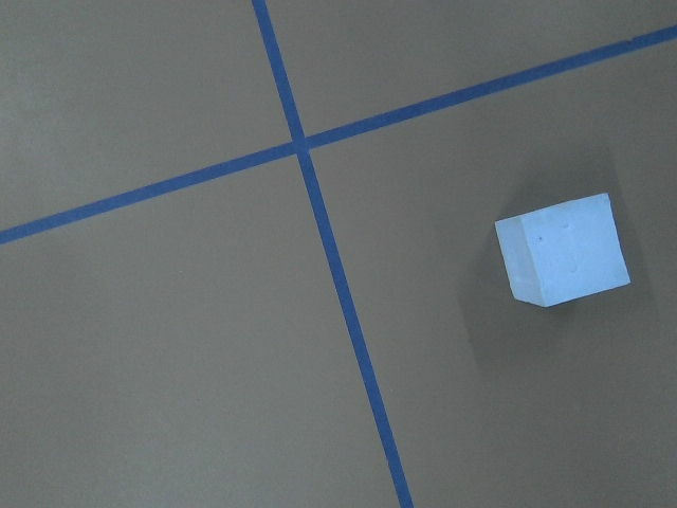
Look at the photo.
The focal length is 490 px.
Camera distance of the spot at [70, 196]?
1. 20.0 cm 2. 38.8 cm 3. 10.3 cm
2.
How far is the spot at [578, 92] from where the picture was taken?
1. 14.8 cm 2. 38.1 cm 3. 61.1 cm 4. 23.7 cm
2.
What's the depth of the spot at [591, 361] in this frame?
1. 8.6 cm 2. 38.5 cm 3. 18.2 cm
2.
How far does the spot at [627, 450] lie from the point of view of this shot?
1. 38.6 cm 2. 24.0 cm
1.
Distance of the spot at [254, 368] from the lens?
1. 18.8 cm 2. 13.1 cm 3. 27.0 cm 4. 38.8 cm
4.
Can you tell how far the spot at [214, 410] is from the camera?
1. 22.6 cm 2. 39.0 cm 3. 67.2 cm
2.
